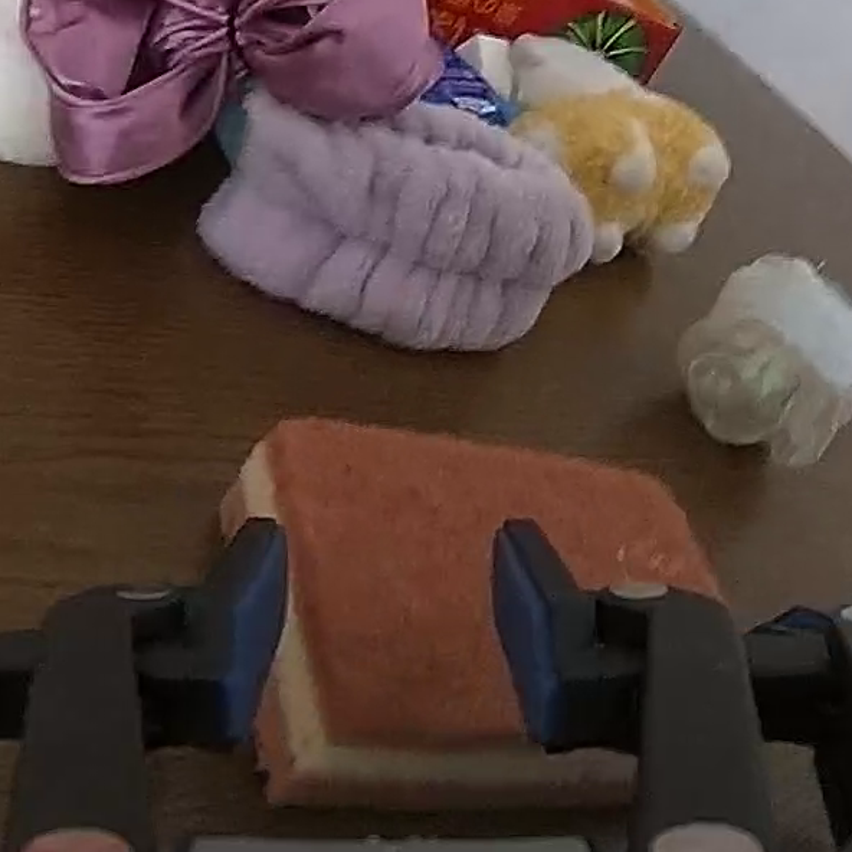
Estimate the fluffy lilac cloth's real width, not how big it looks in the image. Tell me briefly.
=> Somewhere near 64 mm.
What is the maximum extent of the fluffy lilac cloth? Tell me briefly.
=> Somewhere around 97 mm.
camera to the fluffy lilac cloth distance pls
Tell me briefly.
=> Depth: 280 mm.
